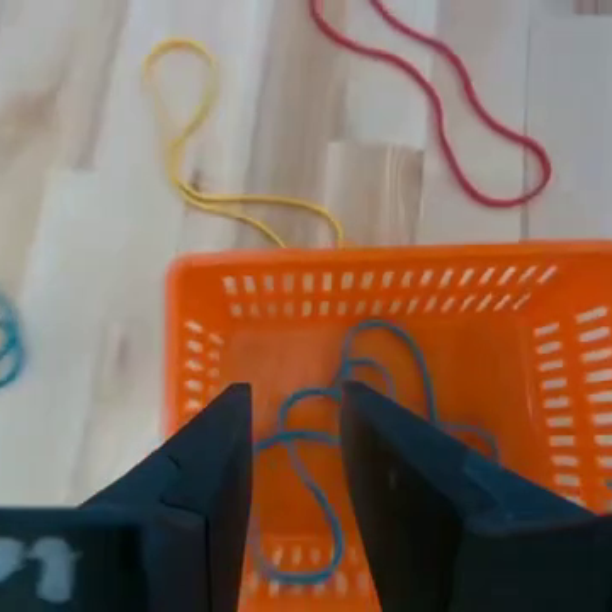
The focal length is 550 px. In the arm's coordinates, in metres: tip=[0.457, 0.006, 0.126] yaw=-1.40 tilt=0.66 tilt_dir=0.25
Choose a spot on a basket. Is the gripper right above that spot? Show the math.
Basket: at (521, 313)
Spot straight below the gripper: (296, 448)
Gap right in the image: about 0.093 m
Gap up in the image: about 0.052 m
Image right, in the arm's axes = (cos(yaw), sin(yaw)) = (cos(-1.40), sin(-1.40)) = (0.170, -0.985)
Image up, in the arm's axes = (-sin(yaw), cos(yaw)) = (0.985, 0.170)
Move = gap right * image right + gap up * image up = 0.093 * (0.170, -0.985) + 0.052 * (0.985, 0.170) = (0.067, -0.083) m
Goal = tip + move = (0.457, 0.006) + (0.067, -0.083) = (0.524, -0.077) m
Length of the move = sqrt(0.067^2 + (-0.083)^2) = 0.107 m
Lined up (within 0.02 m)? 0.107 >= 0.02, so no
